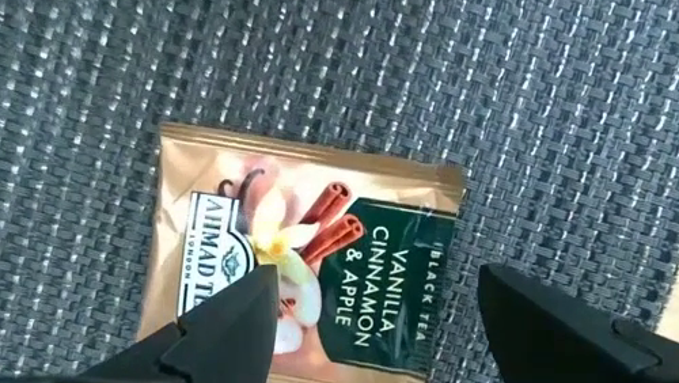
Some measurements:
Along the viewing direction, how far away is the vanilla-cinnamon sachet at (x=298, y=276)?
115 millimetres
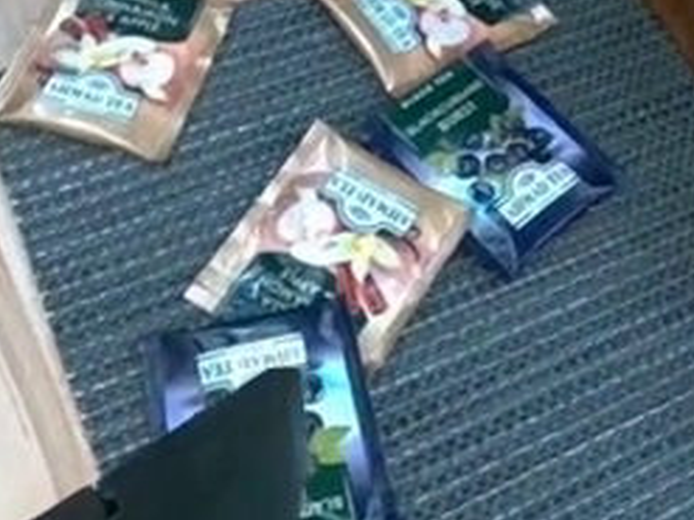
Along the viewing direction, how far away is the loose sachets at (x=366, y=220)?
301 millimetres
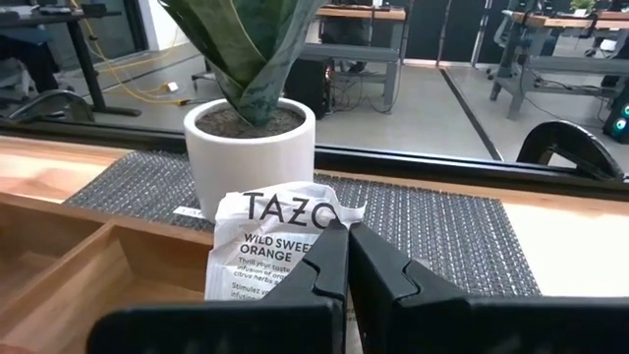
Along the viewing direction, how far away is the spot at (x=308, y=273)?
68 millimetres
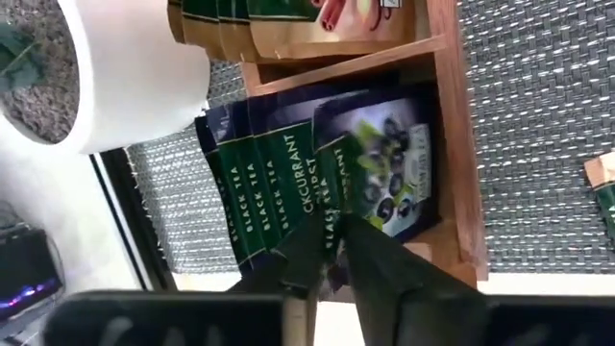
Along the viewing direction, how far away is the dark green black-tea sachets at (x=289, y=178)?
100 millimetres
